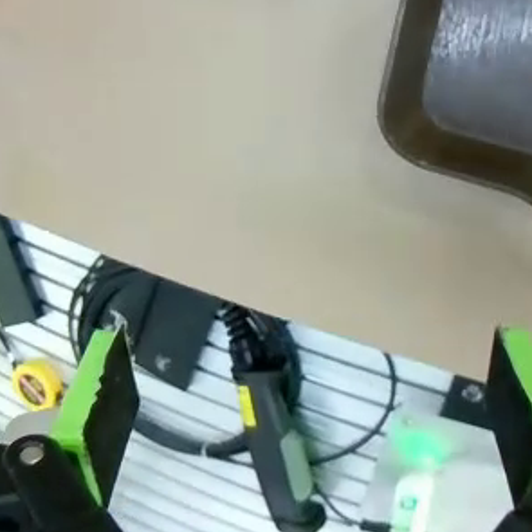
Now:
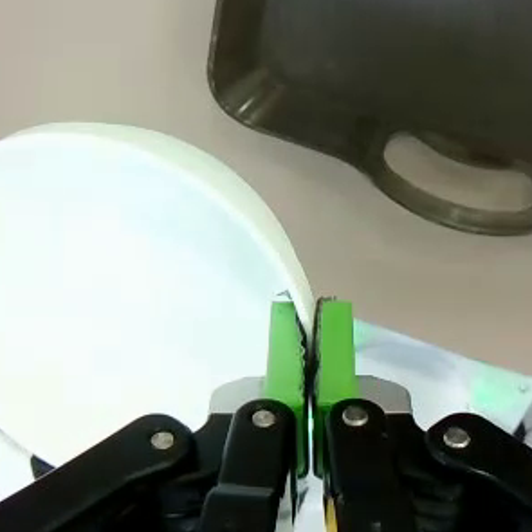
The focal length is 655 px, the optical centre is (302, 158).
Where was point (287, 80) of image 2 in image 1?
[447, 124]
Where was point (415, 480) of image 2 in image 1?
on the gripper
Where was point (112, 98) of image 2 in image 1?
[250, 151]
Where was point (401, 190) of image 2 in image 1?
out of view
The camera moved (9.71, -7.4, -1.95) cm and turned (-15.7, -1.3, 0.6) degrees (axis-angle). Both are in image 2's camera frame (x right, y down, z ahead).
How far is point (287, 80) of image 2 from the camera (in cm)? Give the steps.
Same point in image 1: (447, 124)
Lens distortion: small
With the camera's turn undone = (447, 124) rotated by (15.7, 1.3, -0.6) degrees = (470, -66)
Parallax in x = 470 - 287 = 183 px
Pixels from centre = 470 - 302 = 168 px
Depth = (focal length * move right - pixels from centre * move ahead) / parallax = (655 * 9.71 - 168 * (-1.95)) / 183 = (6360.05 - (-327.6)) / 183 = 6687.65 / 183 = 36.5 cm
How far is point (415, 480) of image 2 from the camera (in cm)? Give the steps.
Same point in image 1: it moves with the camera, so can't triangulate
Estimated depth: about 9.6 cm
